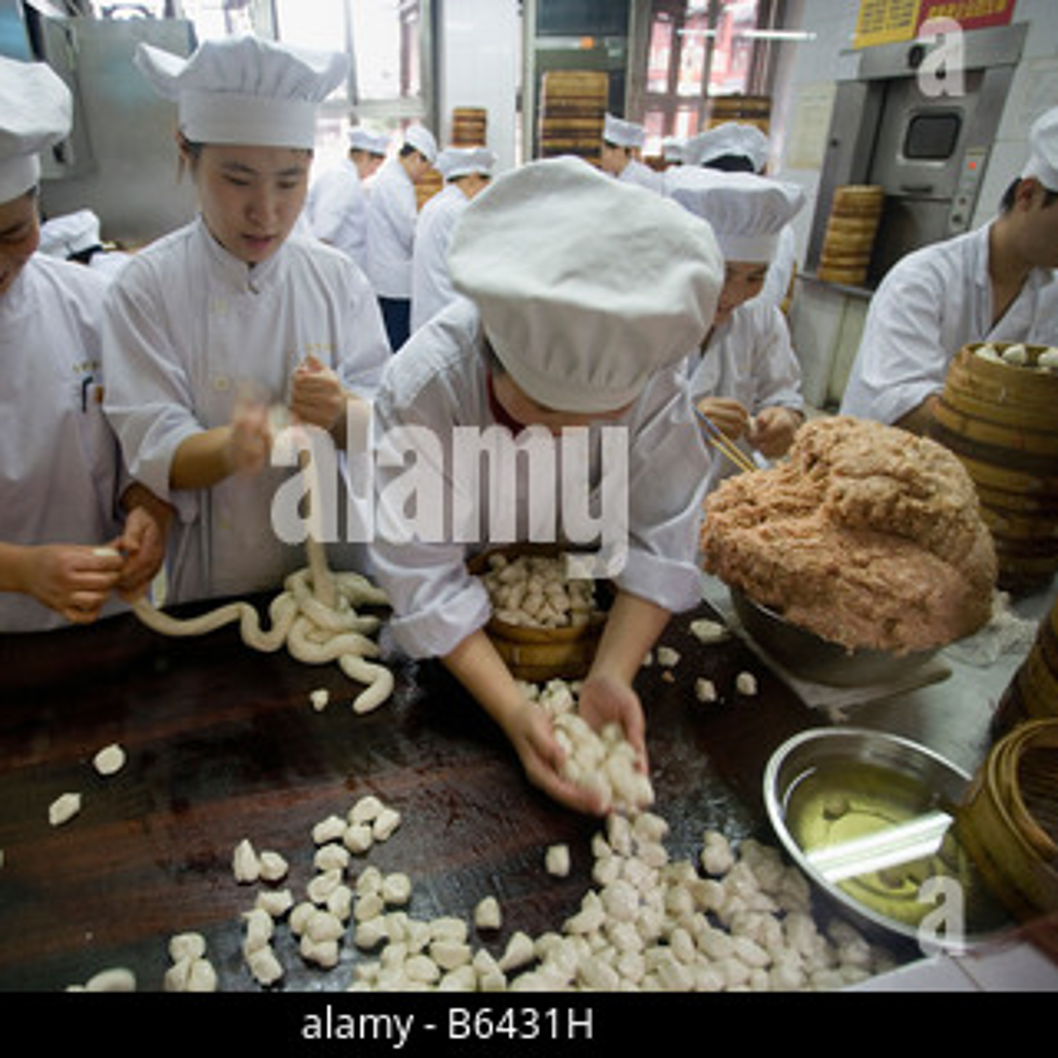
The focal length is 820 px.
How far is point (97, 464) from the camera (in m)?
1.144
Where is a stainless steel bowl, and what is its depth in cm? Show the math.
Location: (881, 834)
Edge pixels: (791, 738), (983, 940)
Apparent span = √((983 - 791)² + (940 - 738)²) = 279 px
True span ≈ 26.4 cm
Depth = focal length · true span / apparent span = 820 · 26.4 / 279 = 77.6 cm
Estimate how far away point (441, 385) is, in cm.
88.9
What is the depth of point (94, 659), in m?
0.990
